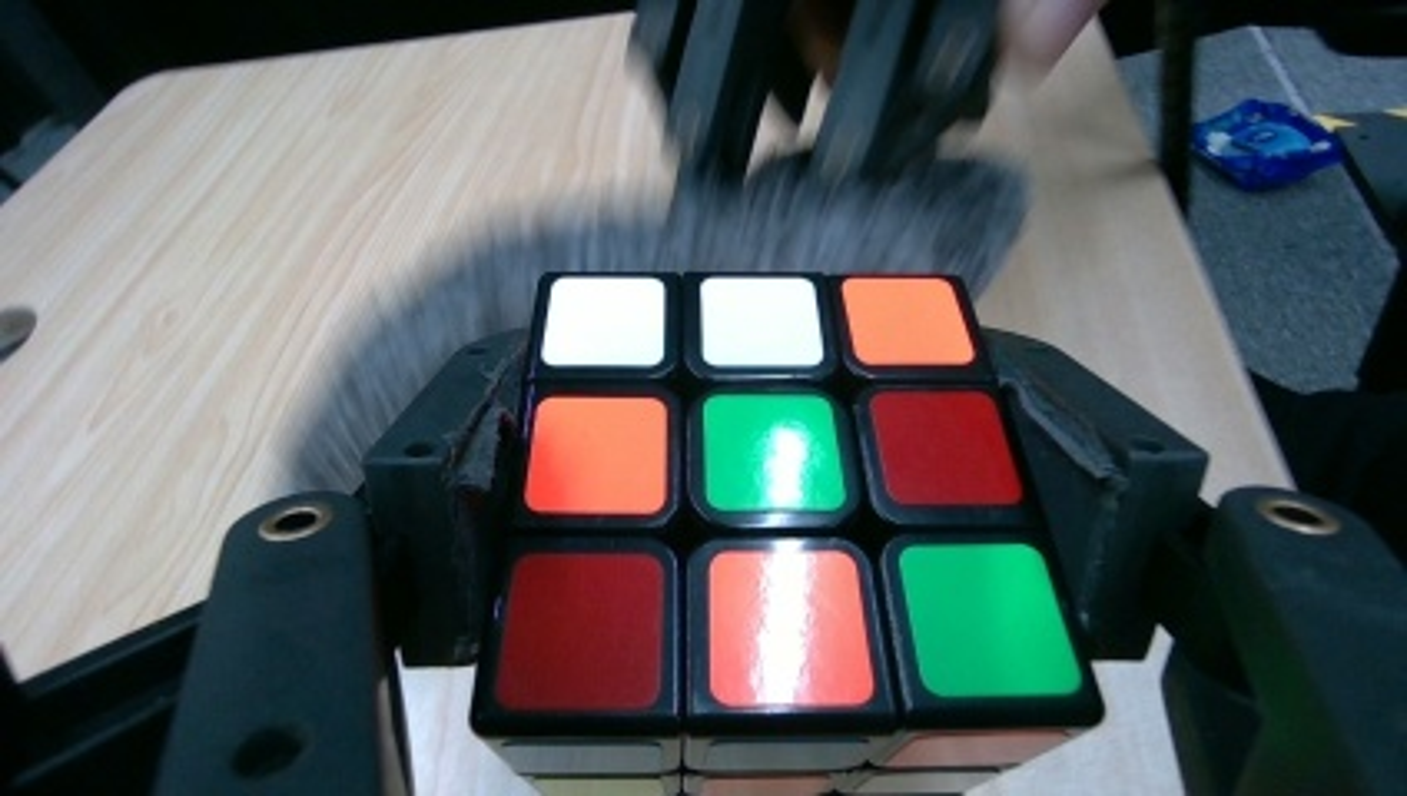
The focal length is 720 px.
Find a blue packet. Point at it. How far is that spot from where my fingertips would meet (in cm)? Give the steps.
Where the fingertips would meet: pixel (768, 411), depth ≈ 11.2 cm
Blue packet: pixel (1269, 147), depth ≈ 111.7 cm
Ahead = object depth − fingertip depth = 111.7 − 11.2 = 100.5 cm
Right of the fingertips ≈ 87.4 cm
Down from the fingertips ≈ -39.5 cm
Straight-line distance = √(ahead² + right² + down²) = √(100.5² + 87.4² + (-39.5)²) = 138.9 cm
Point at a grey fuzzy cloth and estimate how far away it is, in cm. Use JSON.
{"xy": [930, 223], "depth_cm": 13.5}
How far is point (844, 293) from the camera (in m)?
0.10
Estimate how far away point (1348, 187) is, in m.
1.12
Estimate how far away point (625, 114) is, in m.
0.36
